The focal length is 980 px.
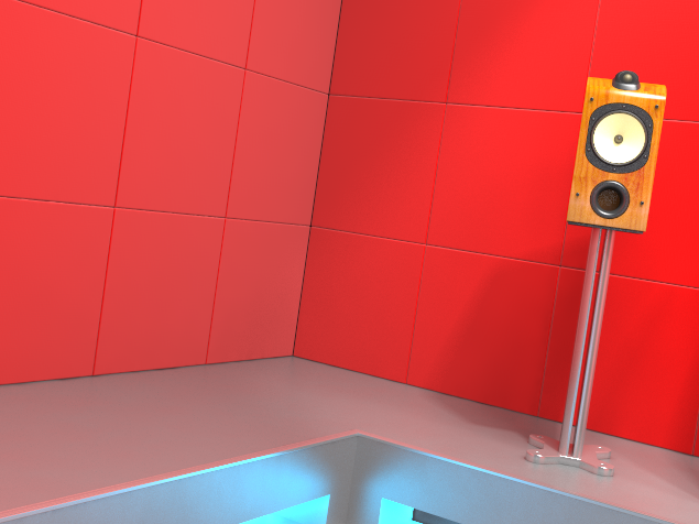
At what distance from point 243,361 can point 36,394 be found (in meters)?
1.00

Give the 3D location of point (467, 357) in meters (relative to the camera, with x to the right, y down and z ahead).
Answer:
(0.40, 0.33, 3.34)

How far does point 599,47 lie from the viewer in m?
3.11

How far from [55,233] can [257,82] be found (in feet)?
3.12

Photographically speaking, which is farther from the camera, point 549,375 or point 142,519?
point 549,375

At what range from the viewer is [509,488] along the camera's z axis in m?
2.40

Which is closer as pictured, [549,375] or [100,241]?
[100,241]

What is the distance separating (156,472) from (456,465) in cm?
80

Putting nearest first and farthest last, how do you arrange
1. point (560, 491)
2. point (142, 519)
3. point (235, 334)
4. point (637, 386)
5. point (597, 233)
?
point (142, 519) → point (560, 491) → point (597, 233) → point (637, 386) → point (235, 334)

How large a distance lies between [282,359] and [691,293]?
58.4 inches

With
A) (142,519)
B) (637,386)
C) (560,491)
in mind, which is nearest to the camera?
(142,519)

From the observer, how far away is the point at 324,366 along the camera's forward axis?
3.61 meters

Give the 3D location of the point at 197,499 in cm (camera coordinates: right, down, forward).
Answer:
(-32, 51, 210)

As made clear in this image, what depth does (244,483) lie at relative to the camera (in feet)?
7.35

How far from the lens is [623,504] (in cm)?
229

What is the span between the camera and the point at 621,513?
7.37 feet

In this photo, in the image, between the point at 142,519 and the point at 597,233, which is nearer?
the point at 142,519

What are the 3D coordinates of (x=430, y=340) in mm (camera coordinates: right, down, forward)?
(285, 275, 3411)

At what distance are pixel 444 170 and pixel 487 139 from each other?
0.62ft

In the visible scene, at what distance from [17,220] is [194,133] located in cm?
70

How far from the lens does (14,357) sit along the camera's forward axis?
264 centimetres

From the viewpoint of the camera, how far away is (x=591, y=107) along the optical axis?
2.53m

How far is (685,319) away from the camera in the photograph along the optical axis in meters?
2.95
